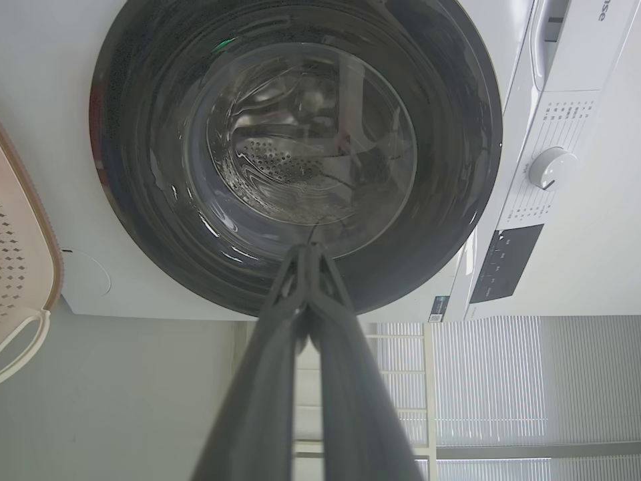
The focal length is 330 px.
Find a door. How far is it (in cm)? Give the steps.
Pixel: (123, 154)
Endpoints: (93, 157), (499, 157)
Apparent size = 499 - 93 = 406 px
True size ≈ 48.6 cm
Distance = focal length * true size / apparent size = 330 * 48.6 / 406 = 39.5 cm
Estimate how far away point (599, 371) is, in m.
1.618
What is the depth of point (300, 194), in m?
0.517
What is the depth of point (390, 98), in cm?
40.1
